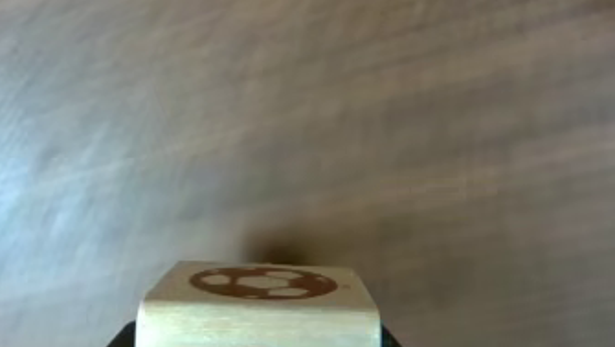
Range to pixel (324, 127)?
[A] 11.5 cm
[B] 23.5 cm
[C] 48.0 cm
[A] 11.5 cm
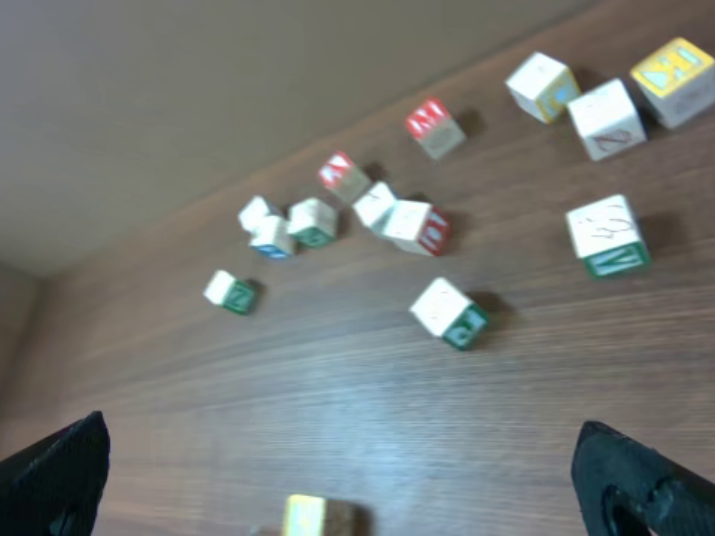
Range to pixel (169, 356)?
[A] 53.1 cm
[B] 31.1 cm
[A] 53.1 cm
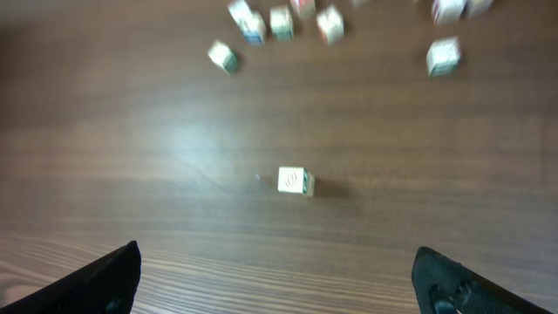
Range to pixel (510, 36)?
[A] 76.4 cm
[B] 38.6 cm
[B] 38.6 cm
